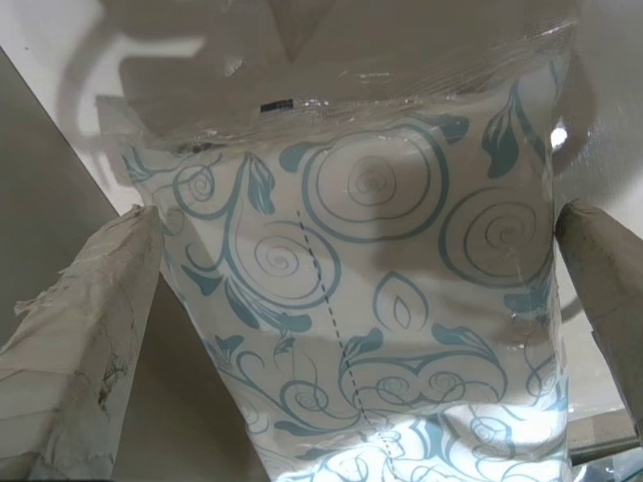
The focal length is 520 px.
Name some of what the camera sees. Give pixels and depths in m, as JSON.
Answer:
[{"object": "tissue pack", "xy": [366, 323], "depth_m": 0.118}]

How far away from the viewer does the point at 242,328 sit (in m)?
0.135

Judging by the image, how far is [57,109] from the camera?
6.27 inches

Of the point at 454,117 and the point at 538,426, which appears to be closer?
the point at 454,117

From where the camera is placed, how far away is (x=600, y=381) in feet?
0.618

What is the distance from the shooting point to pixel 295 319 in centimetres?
12.5

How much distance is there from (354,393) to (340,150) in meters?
0.074

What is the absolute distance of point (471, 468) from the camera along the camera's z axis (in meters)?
0.157

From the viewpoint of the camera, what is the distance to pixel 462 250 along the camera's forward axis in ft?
0.347

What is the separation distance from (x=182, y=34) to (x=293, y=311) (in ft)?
0.276

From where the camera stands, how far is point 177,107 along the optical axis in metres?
0.155

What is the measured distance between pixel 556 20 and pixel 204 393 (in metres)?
0.164

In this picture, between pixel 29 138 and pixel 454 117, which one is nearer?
pixel 454 117

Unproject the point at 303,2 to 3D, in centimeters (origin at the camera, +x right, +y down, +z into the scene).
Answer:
(-0.5, -6.1, 13.5)

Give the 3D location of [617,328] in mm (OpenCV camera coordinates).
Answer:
(53, 16, 93)

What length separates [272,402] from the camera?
151 millimetres

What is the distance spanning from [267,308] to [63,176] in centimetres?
8.3

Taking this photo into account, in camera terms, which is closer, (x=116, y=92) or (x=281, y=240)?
(x=281, y=240)
